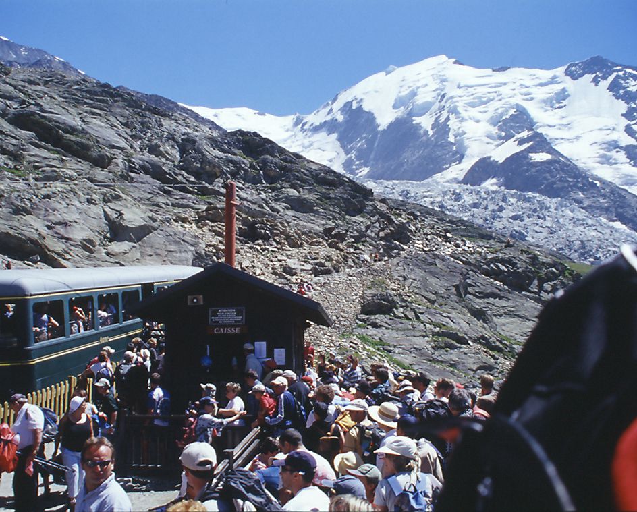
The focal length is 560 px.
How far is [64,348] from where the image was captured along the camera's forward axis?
14508mm

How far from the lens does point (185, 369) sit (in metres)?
12.5

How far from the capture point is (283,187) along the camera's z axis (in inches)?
2188

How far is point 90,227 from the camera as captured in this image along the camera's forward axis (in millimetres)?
32156

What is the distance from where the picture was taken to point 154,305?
41.5ft

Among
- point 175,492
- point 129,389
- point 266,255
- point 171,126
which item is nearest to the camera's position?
point 175,492

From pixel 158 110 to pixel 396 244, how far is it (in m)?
32.5

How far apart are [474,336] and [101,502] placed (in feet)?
106

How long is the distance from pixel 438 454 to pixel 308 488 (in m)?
1.95

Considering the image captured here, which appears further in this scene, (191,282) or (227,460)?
(191,282)

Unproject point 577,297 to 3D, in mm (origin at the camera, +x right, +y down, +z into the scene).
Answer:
(600, 95, 1292)

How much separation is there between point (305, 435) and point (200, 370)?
15.9ft

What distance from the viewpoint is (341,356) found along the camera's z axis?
80.3 feet

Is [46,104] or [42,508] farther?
[46,104]

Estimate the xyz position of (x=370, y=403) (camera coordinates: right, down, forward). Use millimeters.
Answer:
(834, 2388, 9023)

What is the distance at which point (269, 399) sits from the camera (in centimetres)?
859

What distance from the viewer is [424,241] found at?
5697 centimetres

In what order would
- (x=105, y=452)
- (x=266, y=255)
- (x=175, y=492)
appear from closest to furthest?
(x=105, y=452) → (x=175, y=492) → (x=266, y=255)

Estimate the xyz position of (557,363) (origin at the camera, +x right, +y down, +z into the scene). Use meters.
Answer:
(0.53, 0.24, 1.24)

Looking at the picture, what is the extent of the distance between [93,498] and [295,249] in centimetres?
4094

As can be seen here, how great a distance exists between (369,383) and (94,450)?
5716 mm

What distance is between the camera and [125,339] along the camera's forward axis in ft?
61.7

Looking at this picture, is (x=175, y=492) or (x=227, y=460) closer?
(x=227, y=460)
